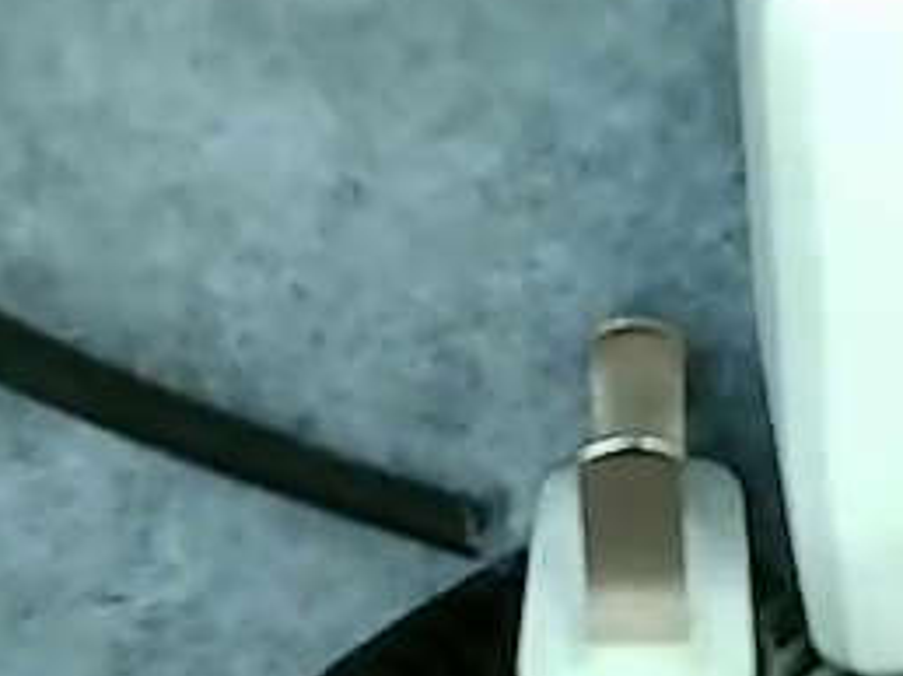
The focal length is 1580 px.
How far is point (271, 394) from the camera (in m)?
0.102
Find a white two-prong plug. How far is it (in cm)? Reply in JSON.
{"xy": [635, 663], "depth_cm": 10.2}
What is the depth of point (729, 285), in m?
0.101
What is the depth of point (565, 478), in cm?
10.6
